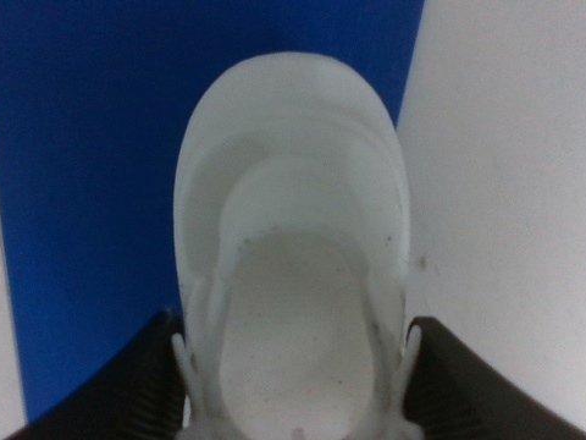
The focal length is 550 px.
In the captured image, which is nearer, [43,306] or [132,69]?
[132,69]

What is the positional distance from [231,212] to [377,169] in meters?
0.044

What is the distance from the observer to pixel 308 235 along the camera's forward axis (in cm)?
12.2

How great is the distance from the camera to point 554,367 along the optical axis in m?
0.187

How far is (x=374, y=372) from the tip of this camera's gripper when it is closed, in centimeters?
1.7

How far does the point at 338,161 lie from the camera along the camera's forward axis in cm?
13.6

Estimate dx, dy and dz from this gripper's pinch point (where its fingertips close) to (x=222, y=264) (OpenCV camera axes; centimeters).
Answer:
(-1.6, -2.1, 0.7)

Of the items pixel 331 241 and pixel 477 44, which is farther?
pixel 477 44

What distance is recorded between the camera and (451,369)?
0.096 m

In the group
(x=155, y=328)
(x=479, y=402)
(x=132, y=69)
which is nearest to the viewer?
(x=479, y=402)

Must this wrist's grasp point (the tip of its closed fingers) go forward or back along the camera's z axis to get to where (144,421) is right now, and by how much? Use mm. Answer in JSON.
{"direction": "back", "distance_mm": 25}

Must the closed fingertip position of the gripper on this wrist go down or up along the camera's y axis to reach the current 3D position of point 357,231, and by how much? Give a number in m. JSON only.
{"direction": "up", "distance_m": 0.029}

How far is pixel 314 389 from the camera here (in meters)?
0.116

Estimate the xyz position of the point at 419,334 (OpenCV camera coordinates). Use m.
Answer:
(0.025, 0.023, 0.112)

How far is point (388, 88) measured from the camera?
148 millimetres

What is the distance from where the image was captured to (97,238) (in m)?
0.163

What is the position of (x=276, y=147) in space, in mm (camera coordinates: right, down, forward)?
(-4, -18, 134)

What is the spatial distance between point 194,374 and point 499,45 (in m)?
0.111

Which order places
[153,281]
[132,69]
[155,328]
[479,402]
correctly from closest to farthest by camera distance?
[479,402], [155,328], [132,69], [153,281]

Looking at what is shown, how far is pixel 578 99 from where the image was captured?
0.151 metres

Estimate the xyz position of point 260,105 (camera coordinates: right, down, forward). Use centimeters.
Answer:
(-0.8, -2.9, 13.8)

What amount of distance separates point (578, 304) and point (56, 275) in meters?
0.162

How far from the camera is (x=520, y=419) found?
81 mm

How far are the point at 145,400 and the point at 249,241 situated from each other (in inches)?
1.65

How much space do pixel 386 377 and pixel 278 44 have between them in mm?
85

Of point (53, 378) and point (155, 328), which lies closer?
point (155, 328)
